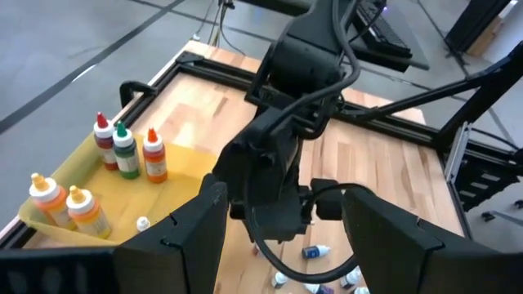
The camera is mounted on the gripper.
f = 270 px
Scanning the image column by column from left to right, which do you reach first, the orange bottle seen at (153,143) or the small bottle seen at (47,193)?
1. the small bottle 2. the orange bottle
1.
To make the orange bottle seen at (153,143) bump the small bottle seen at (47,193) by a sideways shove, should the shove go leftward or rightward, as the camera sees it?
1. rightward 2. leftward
2.
